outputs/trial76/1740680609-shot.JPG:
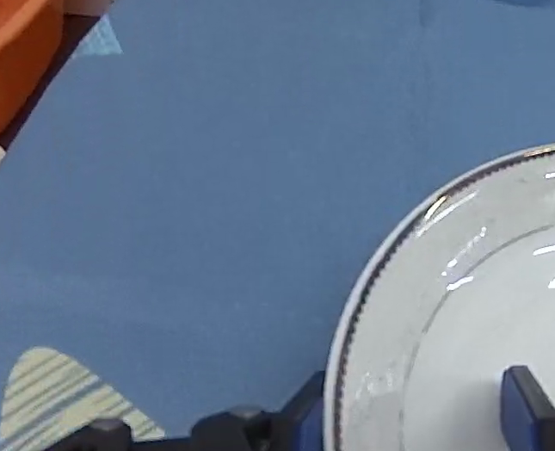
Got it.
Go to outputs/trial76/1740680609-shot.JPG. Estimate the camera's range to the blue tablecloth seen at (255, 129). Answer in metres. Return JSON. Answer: {"answer_m": 0.27}
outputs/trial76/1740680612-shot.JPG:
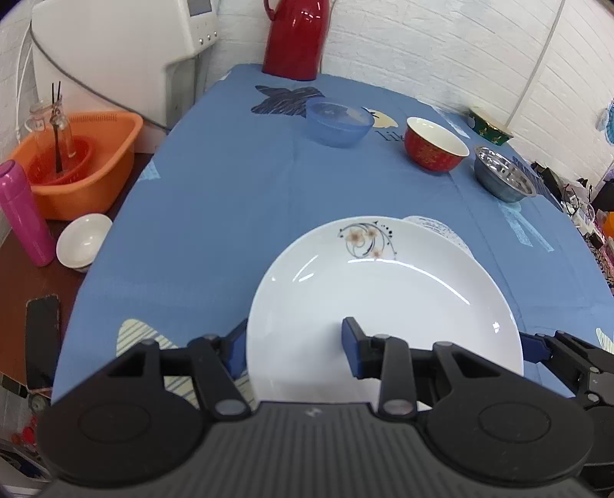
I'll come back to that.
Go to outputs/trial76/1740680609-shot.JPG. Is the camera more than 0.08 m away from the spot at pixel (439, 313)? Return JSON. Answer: {"answer": true}
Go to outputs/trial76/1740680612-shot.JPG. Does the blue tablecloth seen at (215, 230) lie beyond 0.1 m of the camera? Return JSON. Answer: {"answer": true}
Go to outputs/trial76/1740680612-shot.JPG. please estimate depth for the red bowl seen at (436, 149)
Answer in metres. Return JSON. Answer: {"answer_m": 0.35}
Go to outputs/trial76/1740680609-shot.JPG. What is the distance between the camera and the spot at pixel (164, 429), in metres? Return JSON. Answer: {"answer_m": 0.18}
